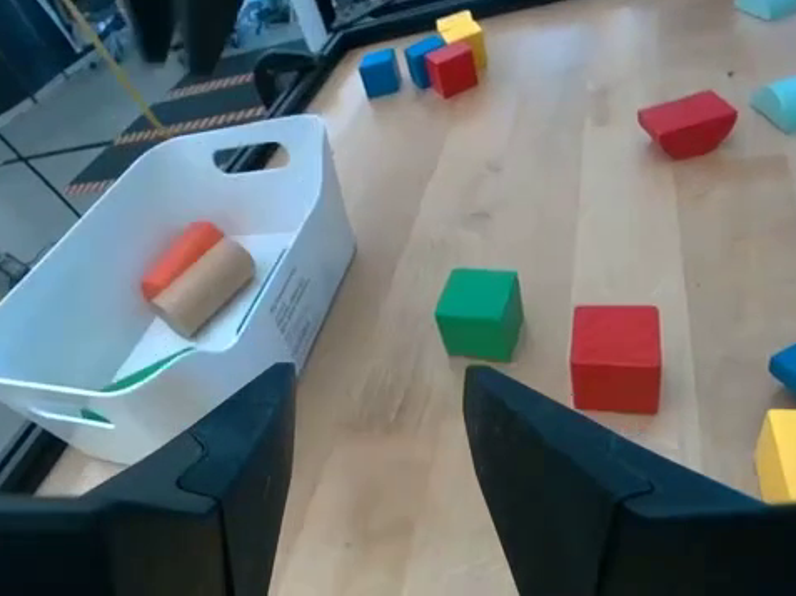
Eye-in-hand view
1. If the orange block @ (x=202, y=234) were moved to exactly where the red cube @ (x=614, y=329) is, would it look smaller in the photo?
No
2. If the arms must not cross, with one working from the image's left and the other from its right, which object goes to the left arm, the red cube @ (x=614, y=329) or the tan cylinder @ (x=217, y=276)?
The tan cylinder
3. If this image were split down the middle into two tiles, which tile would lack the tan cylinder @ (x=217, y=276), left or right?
Right
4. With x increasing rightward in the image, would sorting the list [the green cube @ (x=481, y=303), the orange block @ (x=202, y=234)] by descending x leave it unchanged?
Yes
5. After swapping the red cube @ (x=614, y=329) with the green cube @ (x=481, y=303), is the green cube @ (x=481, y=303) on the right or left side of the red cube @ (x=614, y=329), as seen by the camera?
Right
